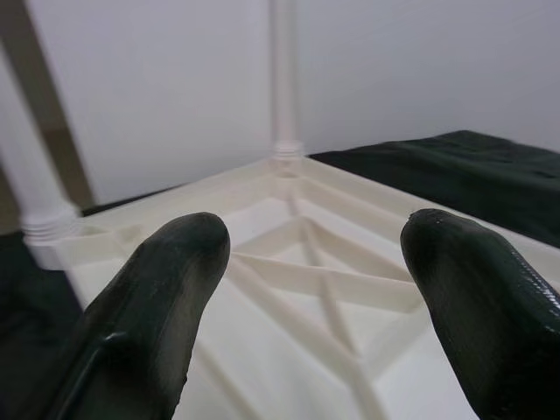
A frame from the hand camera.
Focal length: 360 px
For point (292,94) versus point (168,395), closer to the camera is point (168,395).
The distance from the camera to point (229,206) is 41.9 cm.
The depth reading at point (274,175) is 50.5 cm.
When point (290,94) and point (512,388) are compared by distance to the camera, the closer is point (512,388).
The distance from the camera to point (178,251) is 7.3 cm.
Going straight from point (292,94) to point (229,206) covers 17.8 cm.
